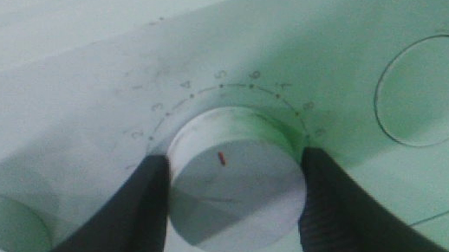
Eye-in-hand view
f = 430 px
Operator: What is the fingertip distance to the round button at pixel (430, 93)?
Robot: 6.5 cm
